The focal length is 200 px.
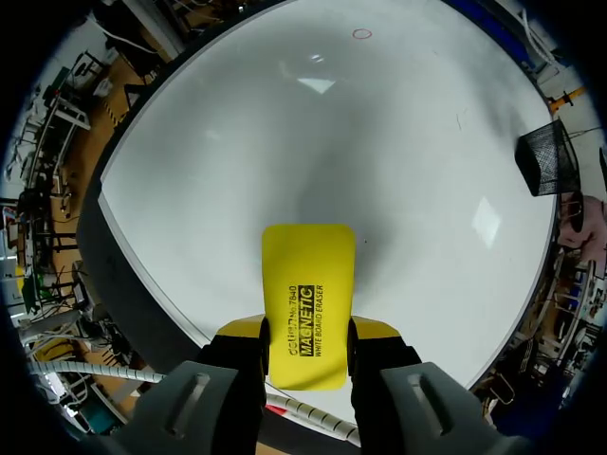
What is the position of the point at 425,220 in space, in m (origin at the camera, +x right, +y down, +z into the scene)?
(0.098, -0.010, 0.147)

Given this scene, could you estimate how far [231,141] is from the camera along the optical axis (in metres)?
0.15

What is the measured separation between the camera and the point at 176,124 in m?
0.15

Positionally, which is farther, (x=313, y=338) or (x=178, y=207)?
(x=178, y=207)

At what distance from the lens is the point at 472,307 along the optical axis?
14.6 cm

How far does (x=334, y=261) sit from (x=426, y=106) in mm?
183

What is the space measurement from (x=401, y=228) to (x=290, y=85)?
0.531 feet

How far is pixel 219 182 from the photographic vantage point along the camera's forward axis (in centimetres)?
15.2

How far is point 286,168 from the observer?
150 mm

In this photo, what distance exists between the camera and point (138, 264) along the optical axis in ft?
0.51

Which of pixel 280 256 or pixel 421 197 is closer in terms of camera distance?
pixel 280 256

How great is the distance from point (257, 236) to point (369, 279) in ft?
0.31

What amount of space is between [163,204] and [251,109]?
0.397ft

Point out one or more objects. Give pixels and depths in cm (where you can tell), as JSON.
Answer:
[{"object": "black mesh cup", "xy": [544, 156]}, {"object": "board", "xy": [285, 142], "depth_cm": 15.0}, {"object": "eraser", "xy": [309, 284], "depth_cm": 9.4}]

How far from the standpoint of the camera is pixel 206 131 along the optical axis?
0.15m

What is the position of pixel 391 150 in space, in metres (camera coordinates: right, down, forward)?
(0.069, -0.069, 0.148)

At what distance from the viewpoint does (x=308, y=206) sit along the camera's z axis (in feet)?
0.49
